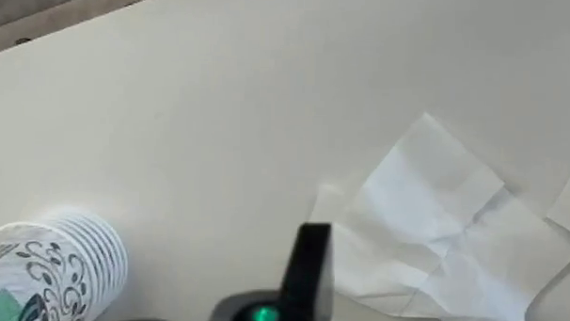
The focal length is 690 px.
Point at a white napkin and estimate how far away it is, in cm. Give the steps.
Pixel: (449, 254)
Edges: (375, 308), (495, 175)
Size in pixels = √((495 - 375)² + (308 - 175)²) = 179 px
Real size ≈ 13.6 cm
Distance from the camera = focal length · real size / size in pixels = 690 · 13.6 / 179 = 52.4 cm
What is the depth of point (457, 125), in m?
0.518
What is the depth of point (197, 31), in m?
0.505
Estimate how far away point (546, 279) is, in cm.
53.2
